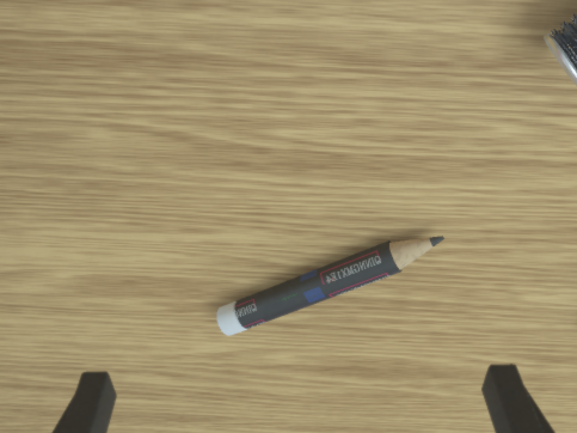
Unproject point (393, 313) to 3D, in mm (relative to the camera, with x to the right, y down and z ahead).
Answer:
(65, 60, 342)

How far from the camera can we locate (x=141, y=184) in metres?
0.280

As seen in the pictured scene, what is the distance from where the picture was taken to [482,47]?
232mm

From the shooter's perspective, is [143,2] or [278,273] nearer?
[143,2]

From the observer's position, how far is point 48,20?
22.6cm

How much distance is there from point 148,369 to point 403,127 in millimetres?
244

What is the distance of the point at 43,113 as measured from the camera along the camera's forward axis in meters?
0.253

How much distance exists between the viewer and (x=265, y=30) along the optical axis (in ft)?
0.748

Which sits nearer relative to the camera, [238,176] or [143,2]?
[143,2]

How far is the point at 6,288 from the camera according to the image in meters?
0.330

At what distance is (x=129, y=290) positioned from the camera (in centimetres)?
33.0

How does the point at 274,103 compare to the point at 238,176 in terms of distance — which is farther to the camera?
the point at 238,176

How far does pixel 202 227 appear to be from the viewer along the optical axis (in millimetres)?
298

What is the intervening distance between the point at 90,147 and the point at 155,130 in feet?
0.113

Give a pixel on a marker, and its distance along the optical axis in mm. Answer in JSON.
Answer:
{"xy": [321, 284], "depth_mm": 303}

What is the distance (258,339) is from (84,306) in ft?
0.364

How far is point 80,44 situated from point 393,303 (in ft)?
0.728

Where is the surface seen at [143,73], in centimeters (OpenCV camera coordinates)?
(-6.3, -6.2, 24.1)
